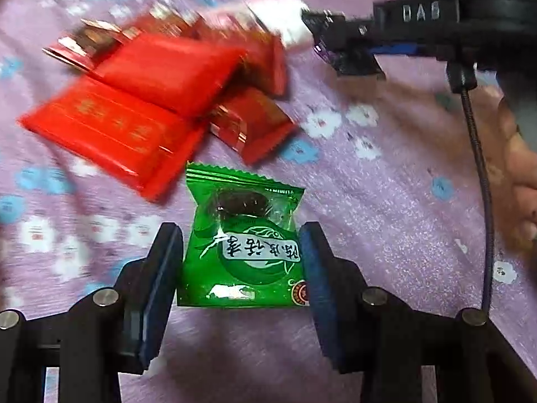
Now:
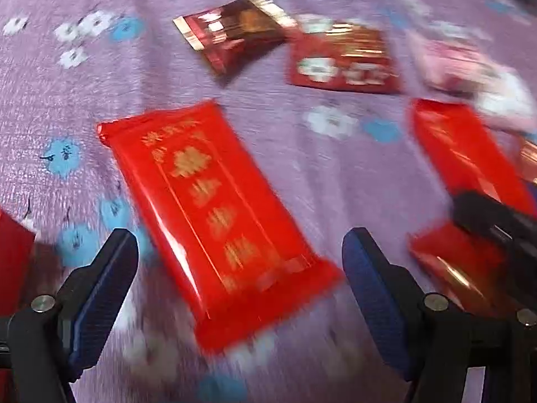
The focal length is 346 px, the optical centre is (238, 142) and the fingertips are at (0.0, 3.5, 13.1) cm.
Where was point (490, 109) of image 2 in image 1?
[290, 38]
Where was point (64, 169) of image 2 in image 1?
out of view
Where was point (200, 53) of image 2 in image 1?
[65, 64]
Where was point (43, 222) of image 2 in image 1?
out of view
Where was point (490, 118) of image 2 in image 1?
[290, 45]
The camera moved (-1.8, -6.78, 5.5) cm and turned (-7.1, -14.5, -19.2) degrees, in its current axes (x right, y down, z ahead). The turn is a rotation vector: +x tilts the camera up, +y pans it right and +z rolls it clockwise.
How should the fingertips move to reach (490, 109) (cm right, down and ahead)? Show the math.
Same point in image 1: (290, 38)
Lens distortion: significant, but it mostly cancels in the depth
Without the rotation = (290, 38) rotated by (7.1, 14.5, 19.2) degrees = (433, 20)
Disparity in y = 20 - 109 = -89 px
Pixels from centre = 20 - 142 = -122 px
Depth = (focal length * move down - pixels from centre * move ahead) / disparity = (346 * (-6.78) - (-122) * 5.5) / (-89) = (-2345.88 - (-671)) / (-89) = -1674.88 / (-89) = 18.8 cm
Right of the camera ~ 17.2 cm
Down from the camera ~ -2.3 cm
From the fingertips = (right, down, depth) - fingertips = (17.2, -2.3, 18.8) - (0.0, 3.5, 13.1) = (17.2, -5.8, 5.7) cm
Would closing now pinch that exact spot? no
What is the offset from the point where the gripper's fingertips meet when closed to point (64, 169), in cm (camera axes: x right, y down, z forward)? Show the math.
Same point in image 1: out of view, so can't triangulate
Depth ~ 15.5 cm
Right of the camera ~ -8.6 cm
Down from the camera ~ 1.4 cm
From the fingertips = (right, down, depth) - fingertips = (-8.6, 1.4, 15.5) - (0.0, 3.5, 13.1) = (-8.6, -2.1, 2.4) cm
Would closing now pinch that exact spot? no
